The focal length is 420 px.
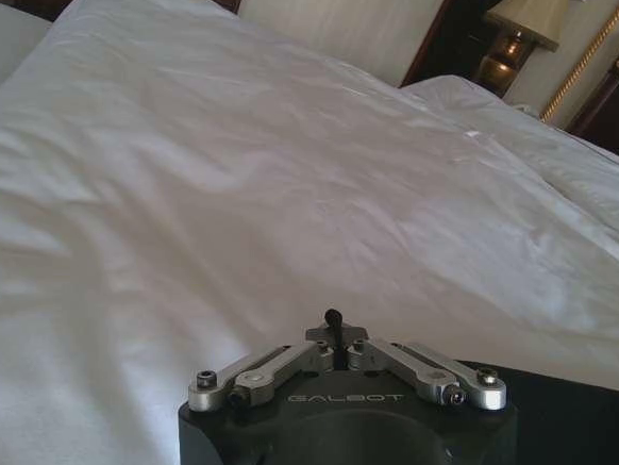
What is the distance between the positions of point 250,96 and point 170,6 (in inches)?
21.15

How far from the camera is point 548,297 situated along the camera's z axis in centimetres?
48.6

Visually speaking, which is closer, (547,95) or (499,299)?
(499,299)

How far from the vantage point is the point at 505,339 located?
35.1 cm

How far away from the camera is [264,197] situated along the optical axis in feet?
1.199

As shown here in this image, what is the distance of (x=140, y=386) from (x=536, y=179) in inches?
43.17

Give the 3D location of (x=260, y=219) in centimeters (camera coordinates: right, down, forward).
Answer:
(-3.9, -1.0, 33.7)

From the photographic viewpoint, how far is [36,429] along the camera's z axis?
149 mm

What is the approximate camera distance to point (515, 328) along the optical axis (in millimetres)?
382

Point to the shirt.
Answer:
(575, 426)

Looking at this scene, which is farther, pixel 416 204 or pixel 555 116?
pixel 555 116

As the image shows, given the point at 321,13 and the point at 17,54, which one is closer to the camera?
the point at 17,54

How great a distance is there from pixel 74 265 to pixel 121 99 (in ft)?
0.817

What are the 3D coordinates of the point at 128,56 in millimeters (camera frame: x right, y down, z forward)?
(-245, -237, 567)

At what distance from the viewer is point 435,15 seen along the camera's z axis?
3399 millimetres

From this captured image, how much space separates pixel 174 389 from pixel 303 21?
342.3cm

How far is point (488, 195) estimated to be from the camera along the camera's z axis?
0.704 m

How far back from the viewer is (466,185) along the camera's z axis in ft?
2.278
